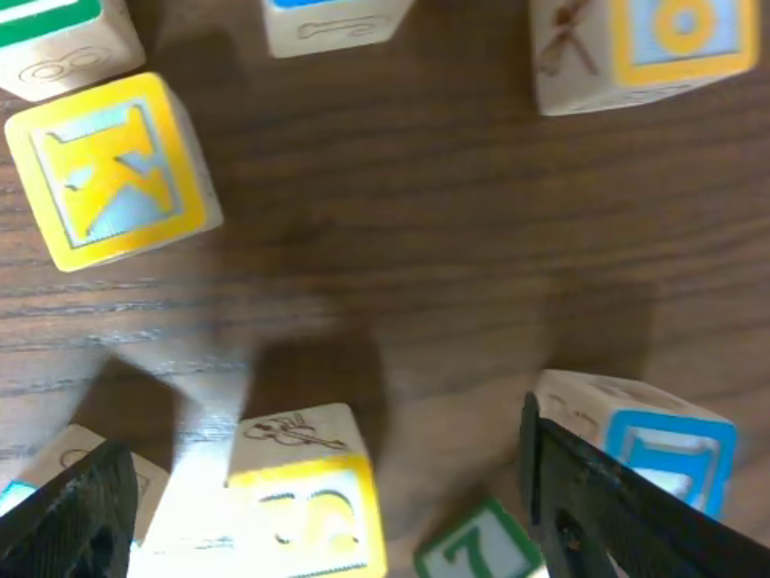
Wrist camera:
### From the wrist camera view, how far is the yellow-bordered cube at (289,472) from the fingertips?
1.2 centimeters

